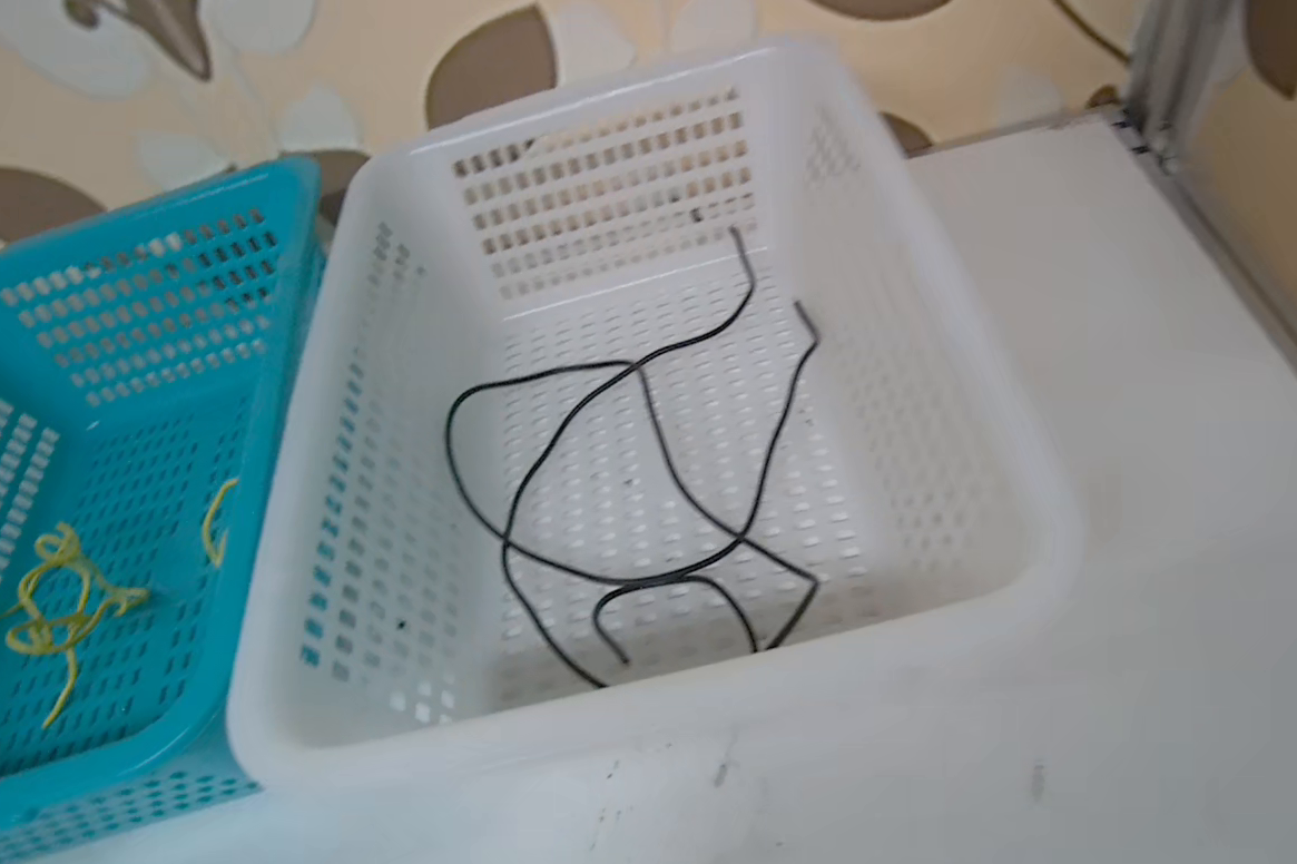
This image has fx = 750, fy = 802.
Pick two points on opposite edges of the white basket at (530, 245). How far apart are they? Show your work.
Real size ≈ 26.2 cm
Edge pixels: (271, 501), (988, 320)
Apparent size = √((988 − 271)² + (501 − 320)²) = 739 px
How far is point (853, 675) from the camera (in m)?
0.202
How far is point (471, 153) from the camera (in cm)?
41.2
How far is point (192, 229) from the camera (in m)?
0.440
